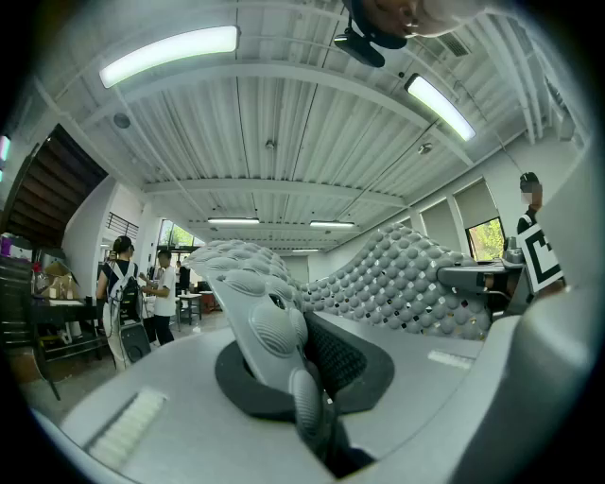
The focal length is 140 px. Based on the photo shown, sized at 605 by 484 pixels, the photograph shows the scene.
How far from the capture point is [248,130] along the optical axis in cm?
135.4

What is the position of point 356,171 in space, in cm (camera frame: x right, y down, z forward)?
(90.6, -116.9, 215.3)

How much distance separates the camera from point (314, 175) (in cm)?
224.6

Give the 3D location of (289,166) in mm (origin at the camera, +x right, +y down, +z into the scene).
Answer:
(-193, -1141, 2021)

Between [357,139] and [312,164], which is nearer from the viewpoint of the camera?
[357,139]

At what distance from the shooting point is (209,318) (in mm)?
3810

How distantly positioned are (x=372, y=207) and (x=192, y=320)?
5946 mm

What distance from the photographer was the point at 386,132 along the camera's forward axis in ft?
4.549

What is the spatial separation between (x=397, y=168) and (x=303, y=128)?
1718 mm

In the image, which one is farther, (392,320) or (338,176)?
(338,176)

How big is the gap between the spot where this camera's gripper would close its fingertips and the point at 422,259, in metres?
0.227

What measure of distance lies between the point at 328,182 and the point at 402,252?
2.472 meters

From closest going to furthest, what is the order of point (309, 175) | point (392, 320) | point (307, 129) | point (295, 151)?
point (392, 320)
point (307, 129)
point (295, 151)
point (309, 175)

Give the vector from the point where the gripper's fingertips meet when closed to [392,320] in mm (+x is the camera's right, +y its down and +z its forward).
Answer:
(164, 98, 115)

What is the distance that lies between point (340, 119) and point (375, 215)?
10.262ft

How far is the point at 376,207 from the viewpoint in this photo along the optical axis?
337.4cm

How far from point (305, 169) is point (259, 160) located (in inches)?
28.32

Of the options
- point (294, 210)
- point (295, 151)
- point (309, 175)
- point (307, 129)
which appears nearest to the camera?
point (307, 129)

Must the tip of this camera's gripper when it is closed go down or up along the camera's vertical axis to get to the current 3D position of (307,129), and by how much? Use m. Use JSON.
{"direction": "up", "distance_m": 1.362}

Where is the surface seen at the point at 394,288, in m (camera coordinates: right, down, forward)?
(0.178, 0.091, 0.241)

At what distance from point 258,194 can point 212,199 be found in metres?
1.038

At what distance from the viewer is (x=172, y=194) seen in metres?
2.195

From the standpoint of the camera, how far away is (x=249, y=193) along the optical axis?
2595 mm

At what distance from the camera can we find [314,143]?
161.8 centimetres

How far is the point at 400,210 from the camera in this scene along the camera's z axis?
3.159 meters

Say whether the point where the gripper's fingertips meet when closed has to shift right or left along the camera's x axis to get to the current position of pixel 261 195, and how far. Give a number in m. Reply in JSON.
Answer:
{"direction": "left", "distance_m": 0.824}

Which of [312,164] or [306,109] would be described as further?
[312,164]
